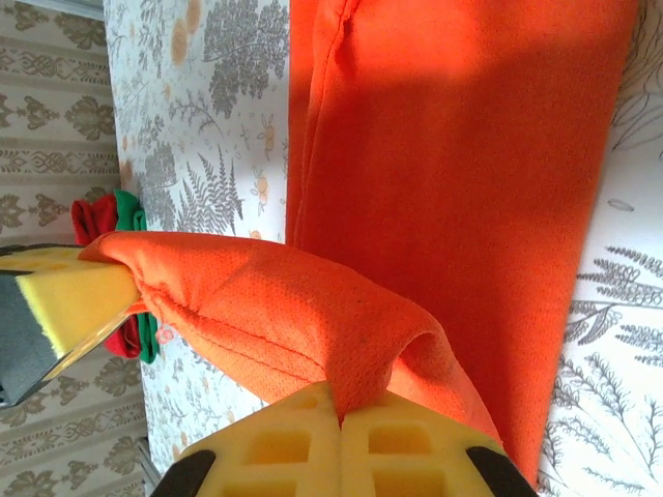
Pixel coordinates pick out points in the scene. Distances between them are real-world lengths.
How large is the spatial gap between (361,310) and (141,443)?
2.511 feet

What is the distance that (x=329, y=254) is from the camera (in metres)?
0.21

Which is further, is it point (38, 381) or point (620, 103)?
point (38, 381)

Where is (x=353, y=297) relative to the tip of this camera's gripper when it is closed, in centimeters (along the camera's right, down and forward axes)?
(0.3, -2.4, 0.2)

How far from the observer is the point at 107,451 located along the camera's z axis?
0.67 metres

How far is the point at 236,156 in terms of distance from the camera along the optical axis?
314 mm

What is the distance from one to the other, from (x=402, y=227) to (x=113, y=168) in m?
0.63

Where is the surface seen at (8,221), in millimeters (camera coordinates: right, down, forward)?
(-469, -39, 576)

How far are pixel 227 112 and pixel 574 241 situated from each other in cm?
27.0

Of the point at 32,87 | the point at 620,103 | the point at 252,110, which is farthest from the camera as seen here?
the point at 32,87

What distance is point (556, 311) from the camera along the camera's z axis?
0.450ft

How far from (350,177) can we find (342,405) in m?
0.14

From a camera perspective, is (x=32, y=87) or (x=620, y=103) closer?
(x=620, y=103)

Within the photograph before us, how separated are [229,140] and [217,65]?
6.2cm

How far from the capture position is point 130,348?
521mm

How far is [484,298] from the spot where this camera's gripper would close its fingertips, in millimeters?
81

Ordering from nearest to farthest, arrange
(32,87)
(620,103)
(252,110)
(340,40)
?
(620,103), (340,40), (252,110), (32,87)

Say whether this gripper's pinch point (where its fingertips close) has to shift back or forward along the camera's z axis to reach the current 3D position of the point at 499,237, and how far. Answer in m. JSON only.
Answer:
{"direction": "forward", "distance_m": 0.051}

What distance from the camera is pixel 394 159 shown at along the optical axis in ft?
0.58

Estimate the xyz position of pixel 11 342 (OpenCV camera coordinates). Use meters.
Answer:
(-0.128, 0.037, 0.159)

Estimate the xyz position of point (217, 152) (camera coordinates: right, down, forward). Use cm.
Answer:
(-9.9, -8.0, 33.9)

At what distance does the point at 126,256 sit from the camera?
0.17m

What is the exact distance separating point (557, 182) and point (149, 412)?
2.173 ft

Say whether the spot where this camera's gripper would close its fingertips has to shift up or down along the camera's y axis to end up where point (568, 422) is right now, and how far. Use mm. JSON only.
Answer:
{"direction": "down", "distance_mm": 27}

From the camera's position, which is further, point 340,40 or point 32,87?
point 32,87

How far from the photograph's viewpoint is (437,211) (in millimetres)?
162

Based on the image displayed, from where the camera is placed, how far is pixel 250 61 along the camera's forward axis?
0.28 metres
